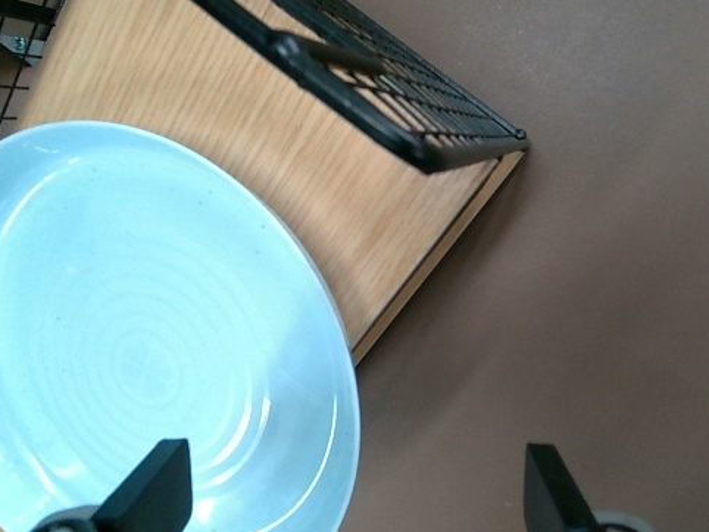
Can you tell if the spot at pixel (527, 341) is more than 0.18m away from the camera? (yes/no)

Yes.

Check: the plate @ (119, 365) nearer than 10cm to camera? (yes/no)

No.

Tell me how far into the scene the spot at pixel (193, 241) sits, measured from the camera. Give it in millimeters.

203mm.

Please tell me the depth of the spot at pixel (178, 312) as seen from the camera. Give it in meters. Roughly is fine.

0.21m.

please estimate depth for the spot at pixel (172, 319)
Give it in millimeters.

214mm.

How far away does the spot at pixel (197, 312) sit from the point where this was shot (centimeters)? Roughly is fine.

21cm.

